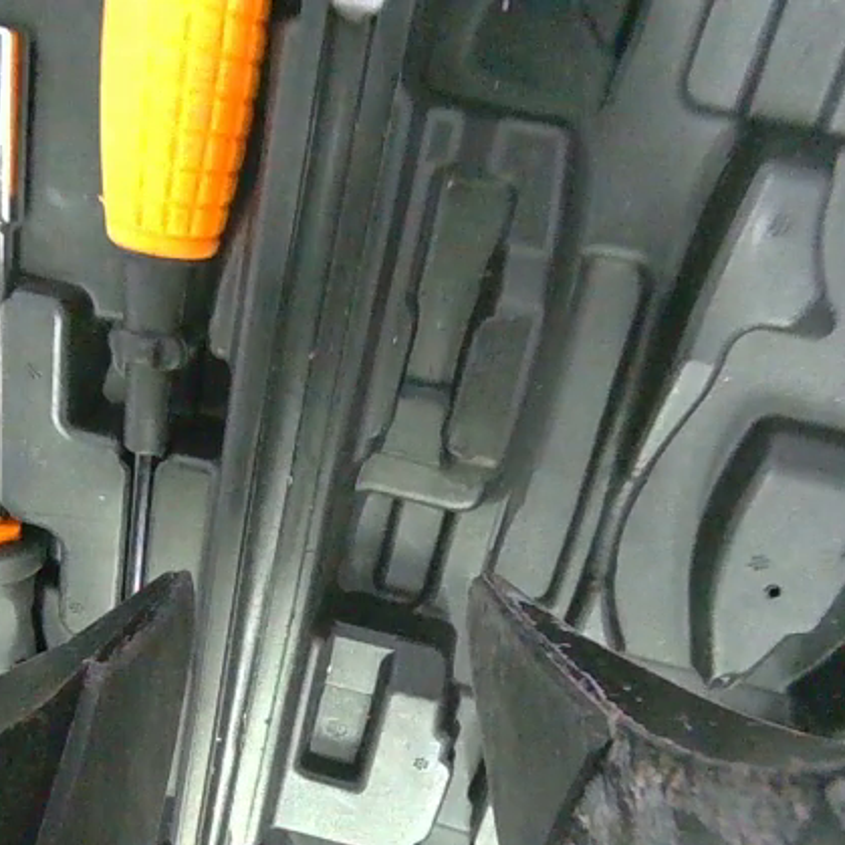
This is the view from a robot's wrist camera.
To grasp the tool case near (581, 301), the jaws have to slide right.
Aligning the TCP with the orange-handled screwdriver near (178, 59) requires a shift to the left.
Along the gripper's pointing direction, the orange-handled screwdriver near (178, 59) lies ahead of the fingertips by 4.8 centimeters.
